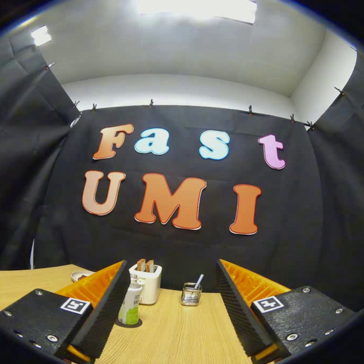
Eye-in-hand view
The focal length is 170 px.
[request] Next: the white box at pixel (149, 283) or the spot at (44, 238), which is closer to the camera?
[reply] The white box at pixel (149, 283).
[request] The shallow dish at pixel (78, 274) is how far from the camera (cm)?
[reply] 65.9 cm.
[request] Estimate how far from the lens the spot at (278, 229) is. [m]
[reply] 0.820 m.
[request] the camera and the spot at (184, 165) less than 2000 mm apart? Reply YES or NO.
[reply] YES.
